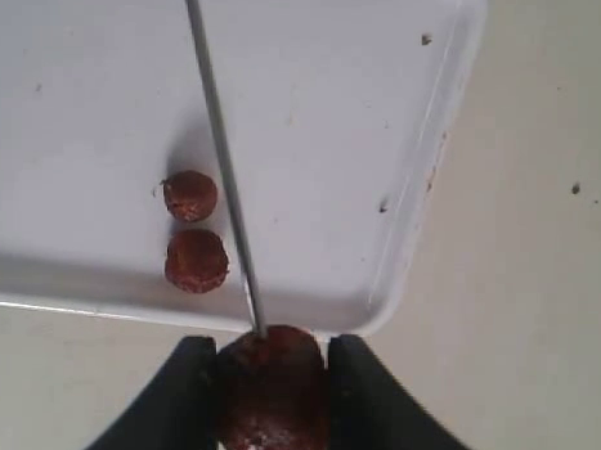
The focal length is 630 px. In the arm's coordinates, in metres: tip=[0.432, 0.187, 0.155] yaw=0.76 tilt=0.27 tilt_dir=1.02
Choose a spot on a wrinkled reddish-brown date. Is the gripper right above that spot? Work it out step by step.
Wrinkled reddish-brown date: at (272, 403)
Spot straight below the gripper: (275, 384)
Error right in the picture ≈ -0.004 m
Error up in the picture ≈ 0.002 m
Picture right, in the arm's axes = (cos(yaw), sin(yaw)) = (cos(0.76), sin(0.76)) = (0.725, 0.689)
Picture up, in the arm's axes = (-sin(yaw), cos(yaw)) = (-0.689, 0.725)
Move = error right × picture right + error up × picture up = -0.004 × (0.725, 0.689) + 0.002 × (-0.689, 0.725) = (-0.004, -0.001) m
Target = tip + move = (0.432, 0.187) + (-0.004, -0.001) = (0.428, 0.186) m
Distance to move = √((-0.004)² + (-0.001)²) = 0.004 m
Lined up (within 0.02 m)? 0.004 < 0.02, so yes
